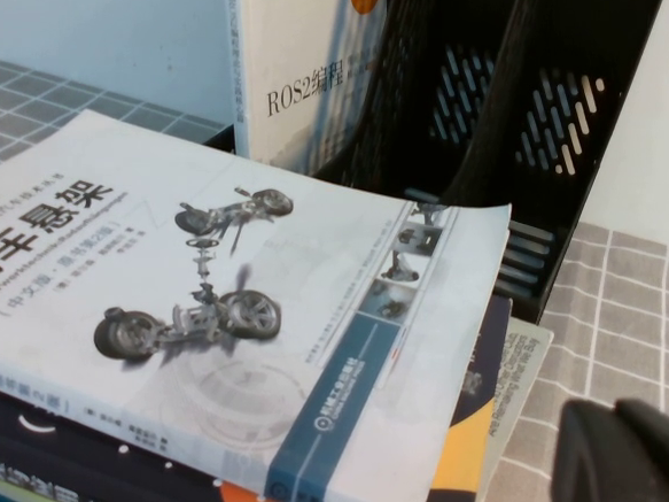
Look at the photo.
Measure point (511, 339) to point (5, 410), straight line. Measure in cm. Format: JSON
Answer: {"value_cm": 22.8}
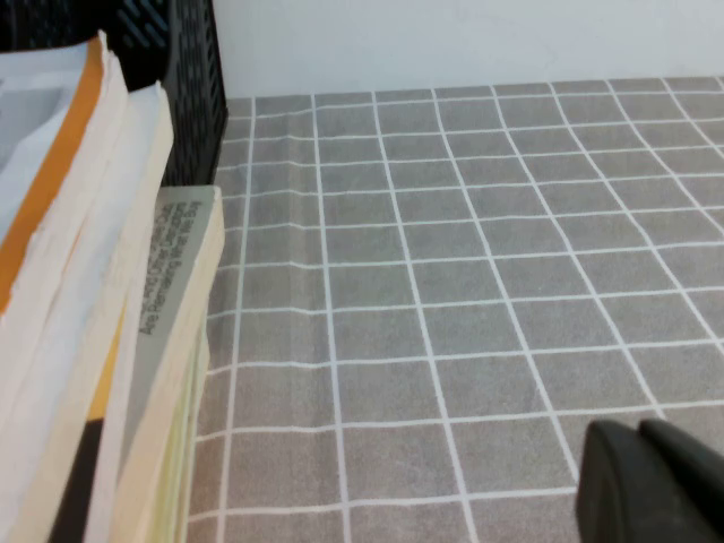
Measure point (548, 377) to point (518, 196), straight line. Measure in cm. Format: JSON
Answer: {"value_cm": 16.0}
